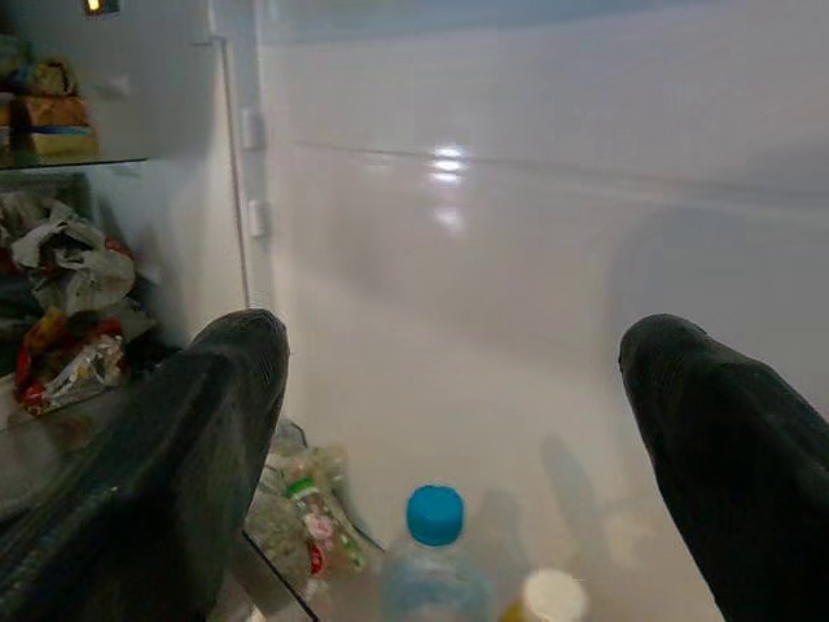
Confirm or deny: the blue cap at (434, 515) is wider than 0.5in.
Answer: Yes
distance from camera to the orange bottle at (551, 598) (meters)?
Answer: The camera is 0.238m from the orange bottle at (551, 598).
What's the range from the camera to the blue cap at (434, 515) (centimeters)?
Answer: Around 26.2cm.
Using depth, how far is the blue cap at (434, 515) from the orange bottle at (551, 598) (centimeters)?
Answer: Roughly 6.4cm.
